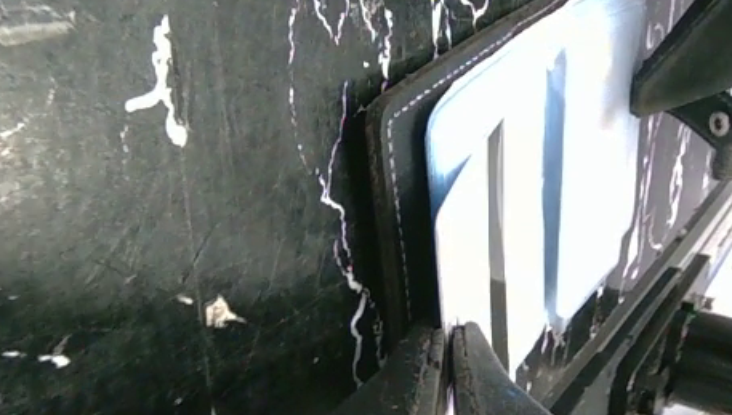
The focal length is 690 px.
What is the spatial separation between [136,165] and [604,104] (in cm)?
16.2

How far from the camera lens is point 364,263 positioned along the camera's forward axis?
0.14m

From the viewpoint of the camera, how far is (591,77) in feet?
0.66

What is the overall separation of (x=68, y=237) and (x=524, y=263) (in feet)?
0.40

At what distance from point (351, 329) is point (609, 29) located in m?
0.13

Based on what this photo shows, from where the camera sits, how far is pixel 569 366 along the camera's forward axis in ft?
0.89

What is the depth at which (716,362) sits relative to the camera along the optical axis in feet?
1.26

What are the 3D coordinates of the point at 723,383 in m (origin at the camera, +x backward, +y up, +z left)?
(-0.381, -0.104, -0.212)

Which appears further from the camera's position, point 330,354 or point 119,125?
point 330,354

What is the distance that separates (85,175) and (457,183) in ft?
0.24

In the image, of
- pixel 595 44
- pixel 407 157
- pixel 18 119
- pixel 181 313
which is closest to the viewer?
pixel 18 119

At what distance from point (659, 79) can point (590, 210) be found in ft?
0.15

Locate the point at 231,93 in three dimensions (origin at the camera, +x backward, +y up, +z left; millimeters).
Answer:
(-103, 16, 19)

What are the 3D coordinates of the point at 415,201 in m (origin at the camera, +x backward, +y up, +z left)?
(-0.133, 0.001, -0.010)

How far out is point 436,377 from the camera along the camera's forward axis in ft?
0.36

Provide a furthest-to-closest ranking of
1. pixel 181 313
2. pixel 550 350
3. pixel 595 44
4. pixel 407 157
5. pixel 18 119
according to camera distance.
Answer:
pixel 550 350
pixel 595 44
pixel 407 157
pixel 181 313
pixel 18 119

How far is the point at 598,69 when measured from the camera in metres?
0.20

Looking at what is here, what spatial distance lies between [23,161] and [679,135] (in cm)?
33.8

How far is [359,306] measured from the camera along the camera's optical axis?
0.14 metres

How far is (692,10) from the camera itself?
8.18 inches

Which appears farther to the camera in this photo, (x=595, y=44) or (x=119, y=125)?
(x=595, y=44)

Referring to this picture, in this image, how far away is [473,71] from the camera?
14.3 cm

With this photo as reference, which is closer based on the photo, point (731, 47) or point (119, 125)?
point (119, 125)
